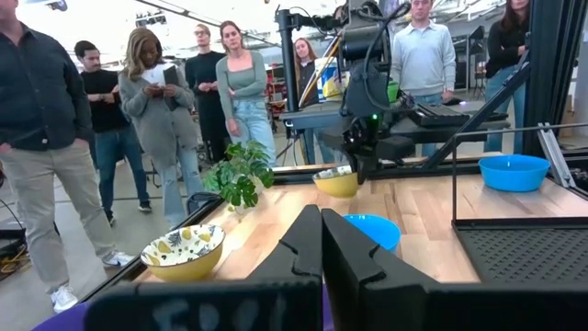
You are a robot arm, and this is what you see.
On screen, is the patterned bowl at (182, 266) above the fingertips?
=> no
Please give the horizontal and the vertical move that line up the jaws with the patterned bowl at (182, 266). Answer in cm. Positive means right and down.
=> (-16.5, 20.5)
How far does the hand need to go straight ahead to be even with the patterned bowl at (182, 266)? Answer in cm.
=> 23.3
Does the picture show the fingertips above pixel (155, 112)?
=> no
